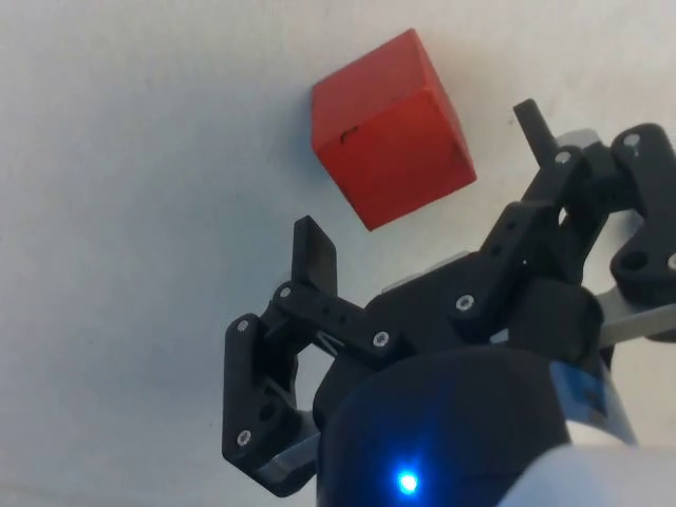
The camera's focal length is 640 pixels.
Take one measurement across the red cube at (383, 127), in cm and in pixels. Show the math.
Actual size ≈ 6.8 cm
Edge pixels: (351, 63), (422, 206)
Apparent size = √((422 - 351)² + (206 - 63)²) = 160 px
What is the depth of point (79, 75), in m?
0.28
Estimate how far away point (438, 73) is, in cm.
27.8
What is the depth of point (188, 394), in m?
0.42
